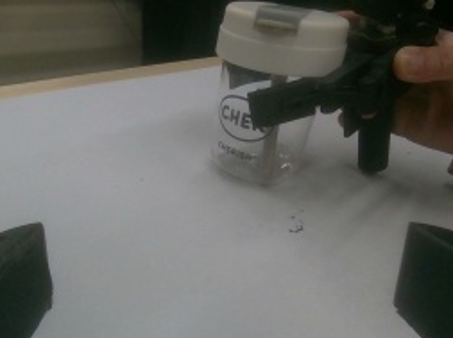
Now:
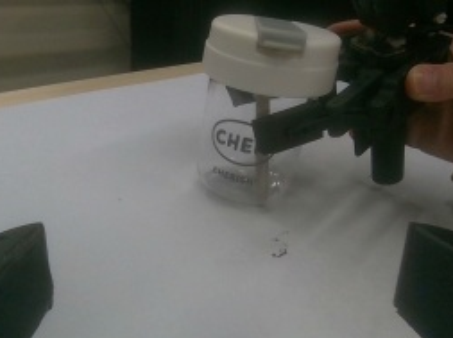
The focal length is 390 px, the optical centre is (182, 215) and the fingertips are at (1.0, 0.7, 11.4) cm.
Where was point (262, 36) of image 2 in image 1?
[258, 14]
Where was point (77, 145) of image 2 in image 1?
[95, 131]
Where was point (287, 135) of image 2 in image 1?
[281, 108]
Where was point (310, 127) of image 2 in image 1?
[303, 102]
